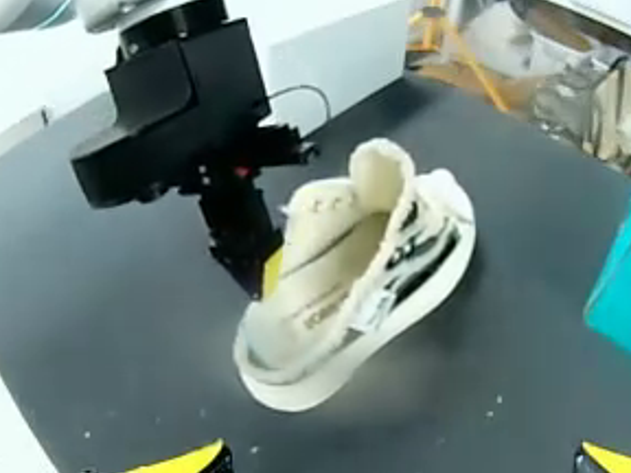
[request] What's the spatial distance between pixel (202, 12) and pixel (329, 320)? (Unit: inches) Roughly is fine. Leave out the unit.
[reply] 9
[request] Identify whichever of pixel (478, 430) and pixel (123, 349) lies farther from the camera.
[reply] pixel (123, 349)
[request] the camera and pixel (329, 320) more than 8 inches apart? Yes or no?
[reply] yes
